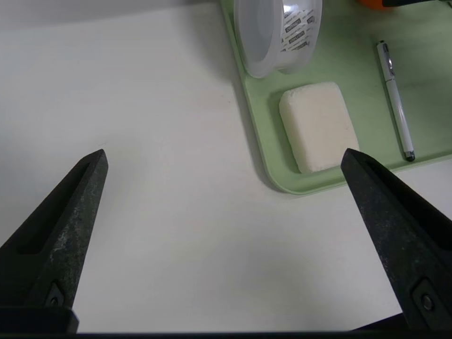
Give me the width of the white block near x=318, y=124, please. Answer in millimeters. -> My estimate is 64 millimeters.
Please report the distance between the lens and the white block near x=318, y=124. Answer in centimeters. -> About 29.4 centimeters from the camera.
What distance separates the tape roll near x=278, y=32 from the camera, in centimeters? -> Depth: 23.8 centimeters.
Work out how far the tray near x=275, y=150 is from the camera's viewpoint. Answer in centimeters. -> I'd estimate 31.3 centimeters.
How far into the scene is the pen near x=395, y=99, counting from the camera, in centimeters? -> Somewhere near 33.3 centimeters.
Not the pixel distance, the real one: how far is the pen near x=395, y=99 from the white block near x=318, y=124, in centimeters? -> I'd say 11.3 centimeters.
